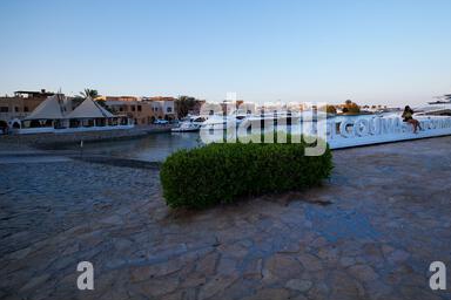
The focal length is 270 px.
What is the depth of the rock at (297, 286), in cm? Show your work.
Edge pixels: (285, 284), (312, 286)
Physical size ~ 25.9 cm
Size in the image = sqrt((312 - 285)**2 + (286 - 284)**2) = 27 px
Distance = focal length * physical size / size in the image = 270 * 25.9 / 27 = 259.0 cm
